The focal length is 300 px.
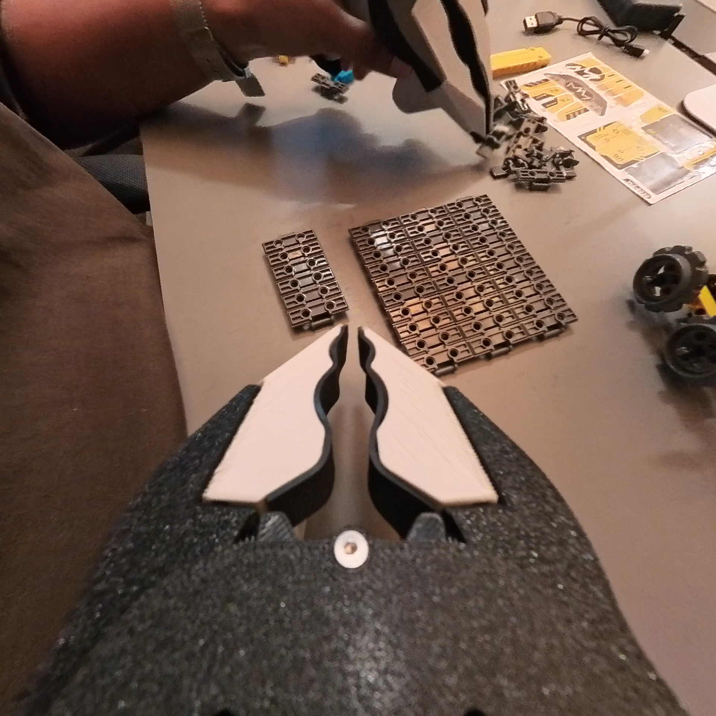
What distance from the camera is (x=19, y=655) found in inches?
3.91

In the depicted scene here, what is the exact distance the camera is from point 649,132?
0.281 m

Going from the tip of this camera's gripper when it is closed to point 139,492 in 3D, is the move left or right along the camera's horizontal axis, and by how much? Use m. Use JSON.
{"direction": "left", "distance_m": 0.101}

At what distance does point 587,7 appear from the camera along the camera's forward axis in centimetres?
37.6

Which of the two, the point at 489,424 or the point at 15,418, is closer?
the point at 489,424

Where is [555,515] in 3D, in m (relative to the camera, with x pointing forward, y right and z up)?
(0.061, 0.040, -0.032)

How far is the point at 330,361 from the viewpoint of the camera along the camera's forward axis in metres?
0.108

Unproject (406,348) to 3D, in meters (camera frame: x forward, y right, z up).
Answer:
(0.181, 0.029, 0.005)

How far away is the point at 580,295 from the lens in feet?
0.682

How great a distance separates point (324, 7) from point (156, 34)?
12.9 centimetres

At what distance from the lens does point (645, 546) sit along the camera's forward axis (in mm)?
150

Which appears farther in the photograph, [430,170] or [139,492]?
[430,170]

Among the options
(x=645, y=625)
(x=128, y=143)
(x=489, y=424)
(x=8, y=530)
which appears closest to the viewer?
(x=489, y=424)

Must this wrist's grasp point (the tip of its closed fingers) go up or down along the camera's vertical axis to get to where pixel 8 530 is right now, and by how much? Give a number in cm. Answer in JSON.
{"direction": "down", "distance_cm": 7.8}

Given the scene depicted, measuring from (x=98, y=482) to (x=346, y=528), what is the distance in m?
0.114

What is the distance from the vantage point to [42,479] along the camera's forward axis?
0.123 meters

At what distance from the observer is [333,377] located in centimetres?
10.3

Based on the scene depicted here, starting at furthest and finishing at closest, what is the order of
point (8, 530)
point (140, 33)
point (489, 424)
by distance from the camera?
point (140, 33) → point (8, 530) → point (489, 424)

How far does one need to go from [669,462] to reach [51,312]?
34.2 cm

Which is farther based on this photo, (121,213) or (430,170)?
(430,170)

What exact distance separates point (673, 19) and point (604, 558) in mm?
569

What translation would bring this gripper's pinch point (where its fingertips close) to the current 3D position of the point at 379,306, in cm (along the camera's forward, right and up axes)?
(4.8, 1.4, 2.0)

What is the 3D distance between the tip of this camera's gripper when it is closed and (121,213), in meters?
0.207

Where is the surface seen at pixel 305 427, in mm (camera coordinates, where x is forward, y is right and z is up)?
(81, -14, -19)

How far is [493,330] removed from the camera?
7.43 inches

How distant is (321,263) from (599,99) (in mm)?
341

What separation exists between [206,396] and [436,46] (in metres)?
0.257
